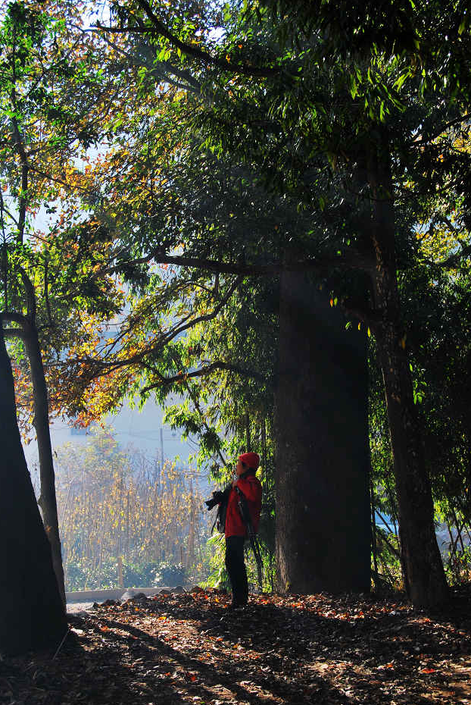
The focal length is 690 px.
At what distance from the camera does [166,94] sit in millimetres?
12120

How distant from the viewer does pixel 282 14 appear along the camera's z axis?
14.9ft

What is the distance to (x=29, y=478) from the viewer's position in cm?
573

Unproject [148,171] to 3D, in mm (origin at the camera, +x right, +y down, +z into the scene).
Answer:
(-1393, -2874, 10938)

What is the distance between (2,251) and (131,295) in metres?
3.74

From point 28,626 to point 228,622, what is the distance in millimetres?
2523

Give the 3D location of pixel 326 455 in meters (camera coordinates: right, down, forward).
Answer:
(1.25, 1.40, 9.35)

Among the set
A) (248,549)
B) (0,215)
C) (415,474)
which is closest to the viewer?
(415,474)

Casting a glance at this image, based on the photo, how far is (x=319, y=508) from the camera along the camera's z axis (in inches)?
362

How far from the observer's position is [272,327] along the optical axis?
1154cm

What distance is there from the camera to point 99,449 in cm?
4026

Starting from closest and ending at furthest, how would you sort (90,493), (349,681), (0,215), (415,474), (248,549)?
(349,681) → (415,474) → (0,215) → (248,549) → (90,493)

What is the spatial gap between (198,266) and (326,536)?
395 cm

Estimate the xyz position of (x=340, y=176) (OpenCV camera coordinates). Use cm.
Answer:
(119, -200, 782)

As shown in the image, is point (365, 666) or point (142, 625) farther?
point (142, 625)

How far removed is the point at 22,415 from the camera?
1259 cm

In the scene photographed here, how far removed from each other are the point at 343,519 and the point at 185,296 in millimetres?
6088

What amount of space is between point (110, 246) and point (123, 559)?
22492 mm

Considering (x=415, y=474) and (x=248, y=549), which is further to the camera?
(x=248, y=549)

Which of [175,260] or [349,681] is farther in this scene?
[175,260]

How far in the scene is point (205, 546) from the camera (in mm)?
31924

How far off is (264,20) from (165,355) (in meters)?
6.26

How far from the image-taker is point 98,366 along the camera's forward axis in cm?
1128
